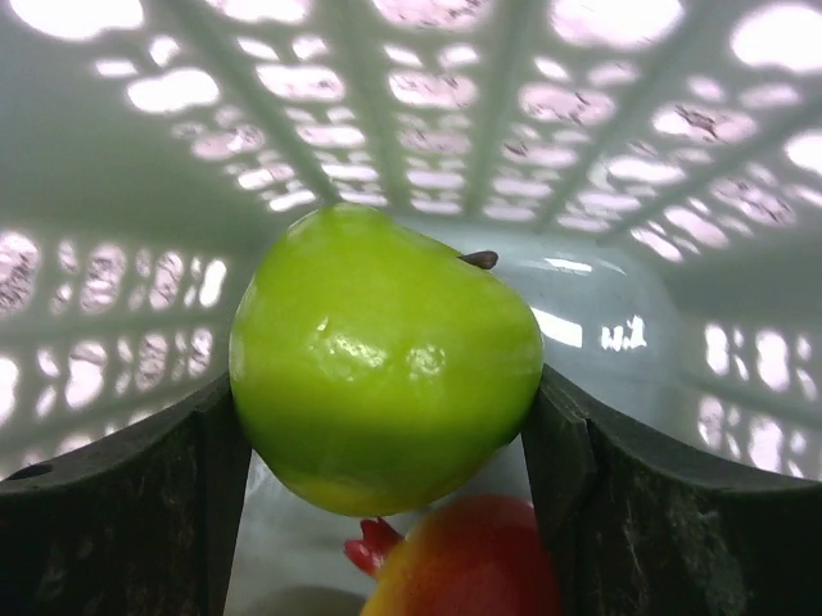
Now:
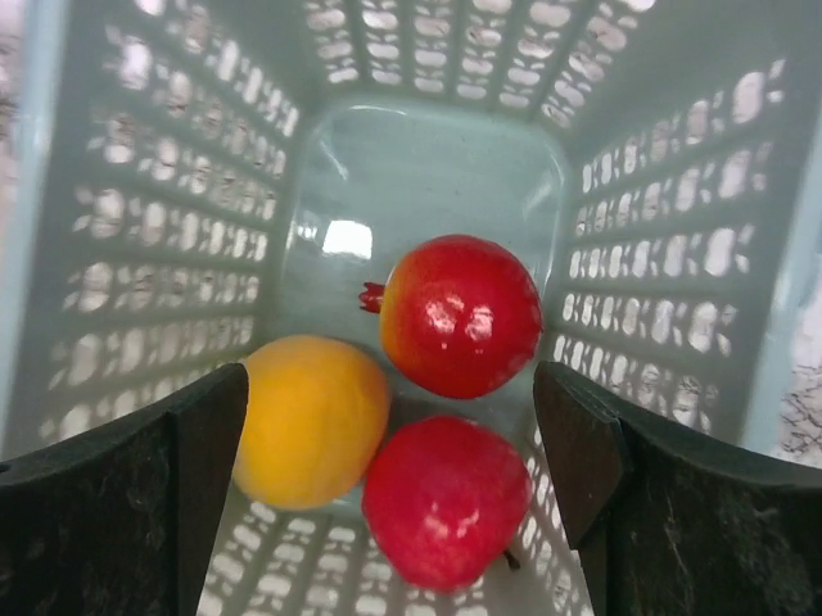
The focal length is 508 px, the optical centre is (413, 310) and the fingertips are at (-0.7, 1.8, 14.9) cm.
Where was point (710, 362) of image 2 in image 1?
out of view
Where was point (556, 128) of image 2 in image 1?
[649, 255]
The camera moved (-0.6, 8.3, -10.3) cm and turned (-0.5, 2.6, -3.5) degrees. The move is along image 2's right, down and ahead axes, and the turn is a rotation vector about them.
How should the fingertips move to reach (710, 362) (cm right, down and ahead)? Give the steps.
Match in image 1: out of view, so can't triangulate
Depth by eye ≈ 14.2 cm
Right of the camera = (x - centre x) × depth / focal length = (710 - 413) × 14.2 / 508 = 8.3 cm
Down from the camera = (y - centre y) × depth / focal length = (362 - 310) × 14.2 / 508 = 1.5 cm
From the fingertips = (right, down, depth) - fingertips = (8.3, 1.5, 14.2) - (-0.7, 1.8, 14.9) = (9.0, -0.3, -0.7) cm
If I closed now, would that point be between the fingertips? no
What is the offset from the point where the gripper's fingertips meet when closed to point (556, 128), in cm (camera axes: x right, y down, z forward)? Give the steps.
Match in image 1: (649, 255)
Lens distortion: small
Without the rotation = (649, 255) rotated by (0.5, -2.6, 3.5) degrees = (625, 265)
Disparity in y = 265 - 128 = 137 px
Pixels from centre = 265 - 310 = -45 px
Depth = (focal length × move down - pixels from centre × move ahead) / disparity = (508 × 8.3 - (-45) × (-10.3)) / 137 = (4216.4 - 463.5) / 137 = 3752.9 / 137 = 27.4 cm
Right of the camera = (x - centre x) × depth / focal length = (556 - 413) × 27.4 / 508 = 7.7 cm
Down from the camera = (y - centre y) × depth / focal length = (128 - 310) × 27.4 / 508 = -9.8 cm
From the fingertips = (right, down, depth) - fingertips = (7.7, -9.8, 27.4) - (-0.7, 1.8, 14.9) = (8.4, -11.6, 12.5) cm
If I closed now, would that point be between the fingertips? no
